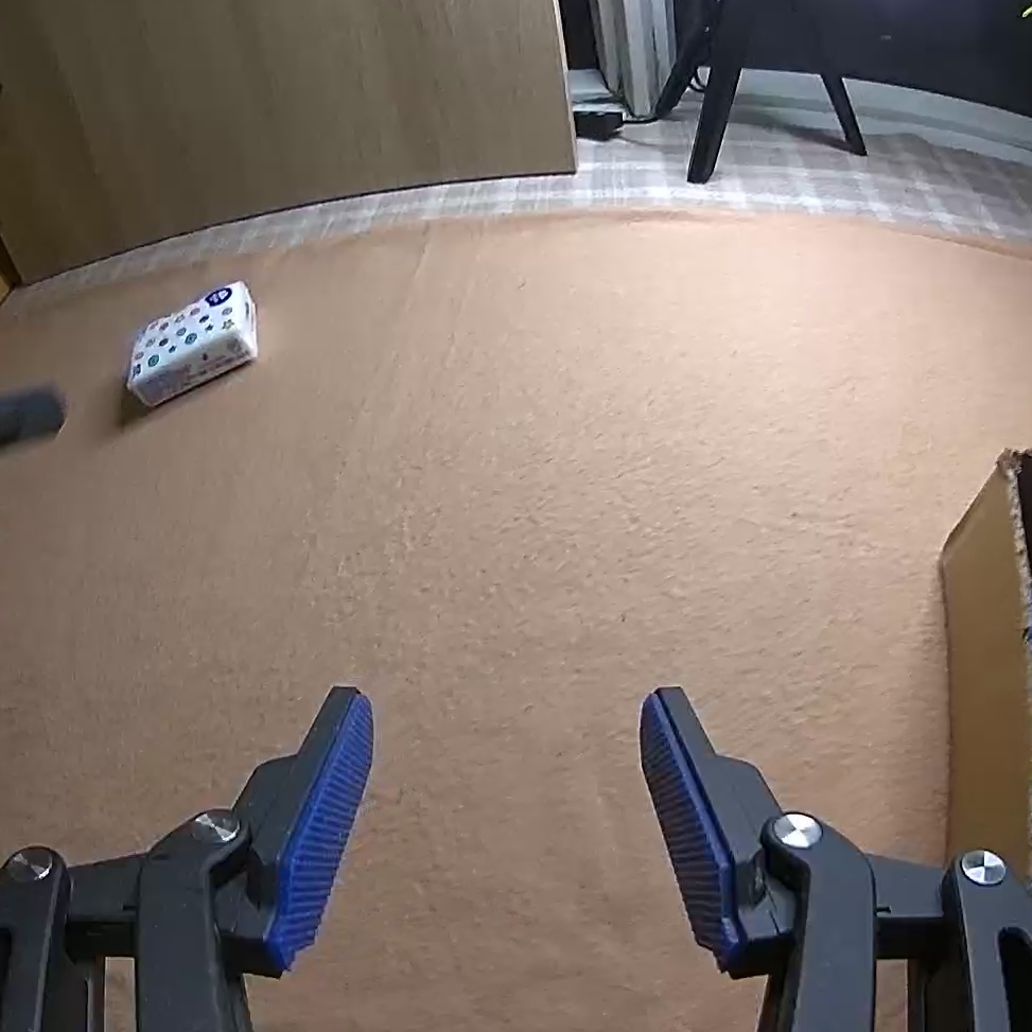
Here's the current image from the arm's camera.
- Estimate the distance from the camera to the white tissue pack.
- Approximately 31.8 cm
